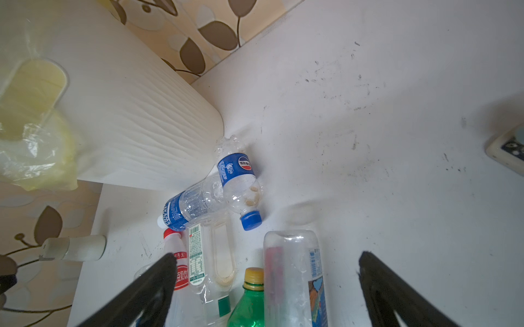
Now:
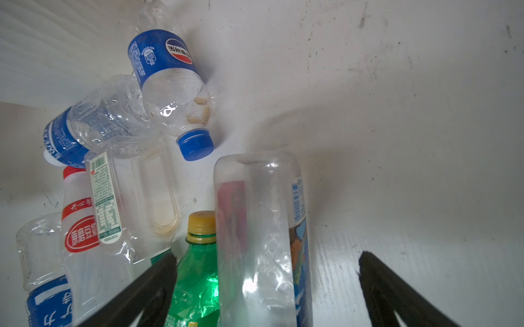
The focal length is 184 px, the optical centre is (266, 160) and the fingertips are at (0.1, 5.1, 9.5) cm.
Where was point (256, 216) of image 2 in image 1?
[289, 272]
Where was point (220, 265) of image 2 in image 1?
[266, 306]
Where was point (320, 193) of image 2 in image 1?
[334, 259]
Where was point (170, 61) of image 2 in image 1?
[240, 170]
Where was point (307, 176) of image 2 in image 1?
[322, 247]
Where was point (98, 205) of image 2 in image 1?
[192, 257]
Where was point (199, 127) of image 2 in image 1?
[254, 208]
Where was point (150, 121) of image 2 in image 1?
[223, 203]
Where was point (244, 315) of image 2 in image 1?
out of view
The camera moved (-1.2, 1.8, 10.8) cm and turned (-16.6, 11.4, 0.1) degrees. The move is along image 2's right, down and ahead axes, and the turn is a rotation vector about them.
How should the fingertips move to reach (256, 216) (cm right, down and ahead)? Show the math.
Match in image 1: (289, 272)
Lens distortion: small
With the camera's turn undone = (289, 272) rotated by (16.6, -11.4, -0.1) degrees = (252, 208)
Shift in y = 208 - 216 = -8 px, too small to triangulate
Estimated depth ≈ 12.5 cm
Right of the camera ≈ -0.6 cm
Down from the camera ≈ 3.5 cm
From the fingertips = (right, down, depth) - fingertips = (-0.6, 3.5, 12.5) - (0.1, 5.1, 9.5) = (-0.7, -1.6, 3.0) cm
Between the fingers? no
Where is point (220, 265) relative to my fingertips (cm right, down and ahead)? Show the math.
Match in image 1: (266, 306)
Lens distortion: small, but non-square pixels can throw off triangulation
Estimated depth ≈ 13.4 cm
Right of the camera ≈ -3.3 cm
Down from the camera ≈ 7.1 cm
From the fingertips = (right, down, depth) - fingertips = (-3.3, 7.1, 13.4) - (0.1, 5.1, 9.5) = (-3.4, 2.0, 3.9) cm
Between the fingers? no
